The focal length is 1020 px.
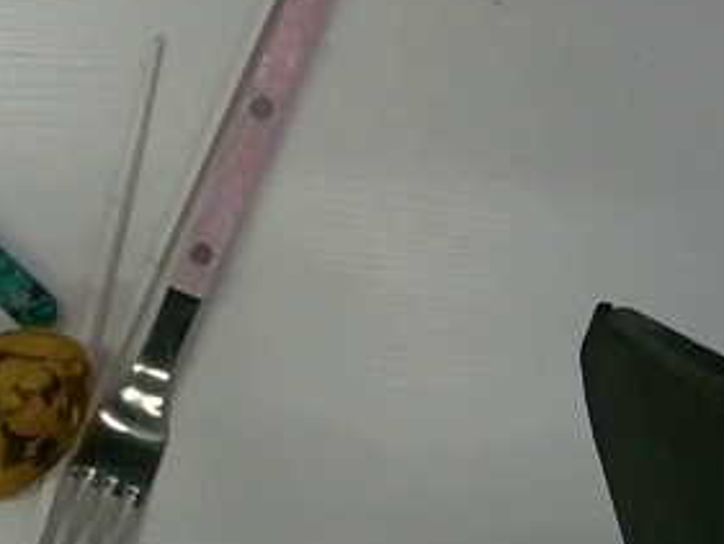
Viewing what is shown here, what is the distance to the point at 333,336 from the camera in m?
0.307

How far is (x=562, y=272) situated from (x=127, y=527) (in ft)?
0.494

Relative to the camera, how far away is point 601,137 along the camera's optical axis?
31.7 cm

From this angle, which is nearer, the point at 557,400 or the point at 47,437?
the point at 47,437

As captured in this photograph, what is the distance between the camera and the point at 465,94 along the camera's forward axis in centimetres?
31.1

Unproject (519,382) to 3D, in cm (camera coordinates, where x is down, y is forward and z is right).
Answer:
(3.3, 31.5, 4.7)

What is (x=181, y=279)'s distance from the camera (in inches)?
11.51

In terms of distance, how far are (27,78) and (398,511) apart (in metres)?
0.170

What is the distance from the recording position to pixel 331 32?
30.5 centimetres

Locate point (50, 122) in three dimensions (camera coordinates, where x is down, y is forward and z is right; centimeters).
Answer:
(-4.4, 29.4, -9.3)

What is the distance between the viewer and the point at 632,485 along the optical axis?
13.4 centimetres

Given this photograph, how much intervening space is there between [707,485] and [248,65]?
220 millimetres

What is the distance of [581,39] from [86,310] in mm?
172

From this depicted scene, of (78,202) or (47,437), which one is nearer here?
(47,437)

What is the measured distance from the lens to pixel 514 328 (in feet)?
1.032

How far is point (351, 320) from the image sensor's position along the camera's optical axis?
308mm

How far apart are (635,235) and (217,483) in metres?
0.147

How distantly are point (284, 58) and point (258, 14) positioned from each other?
0.053ft

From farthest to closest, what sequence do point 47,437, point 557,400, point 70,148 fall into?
point 557,400
point 70,148
point 47,437

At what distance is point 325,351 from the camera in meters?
0.307

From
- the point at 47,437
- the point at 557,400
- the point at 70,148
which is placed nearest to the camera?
the point at 47,437

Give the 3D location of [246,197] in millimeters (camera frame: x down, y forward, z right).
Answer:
(-22, 298, -34)
